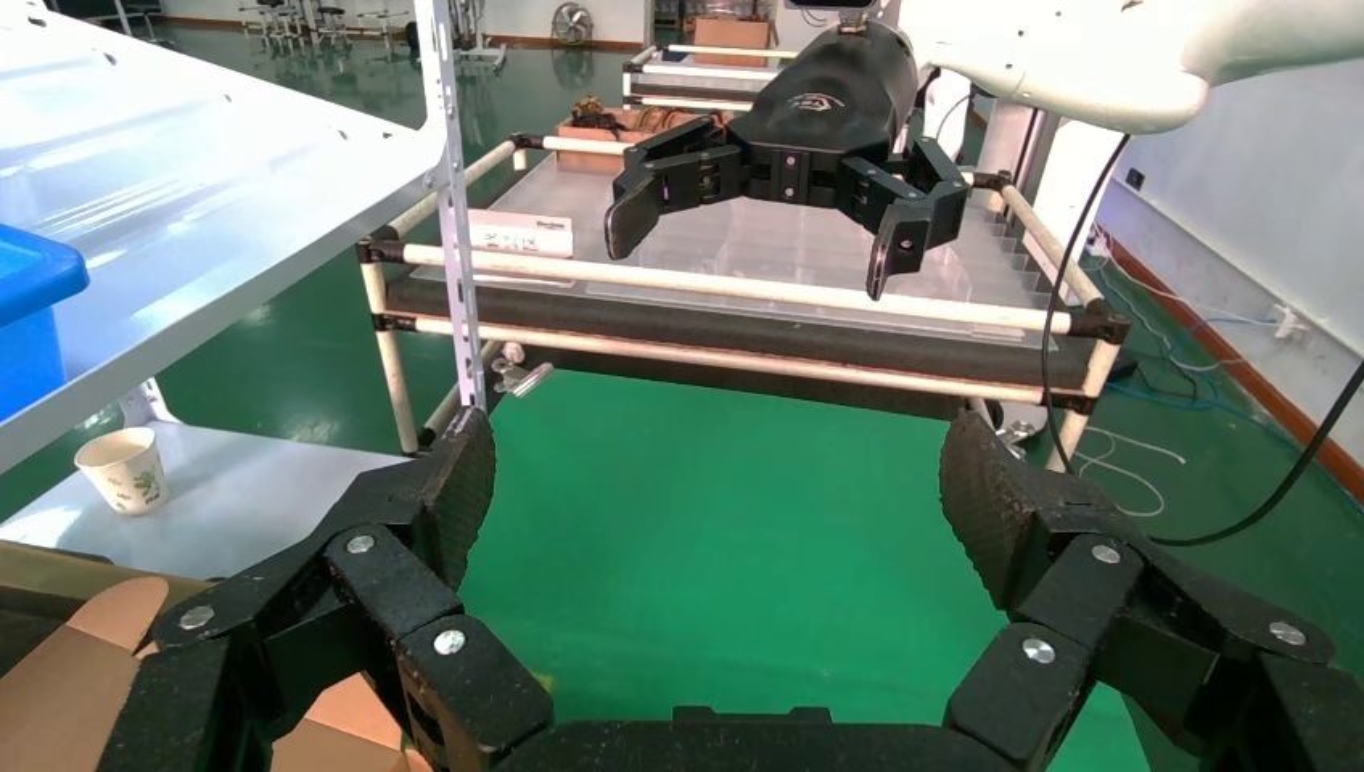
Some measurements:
the paper cup maximum length (meters): 0.094
depth at the paper cup (meters): 0.764
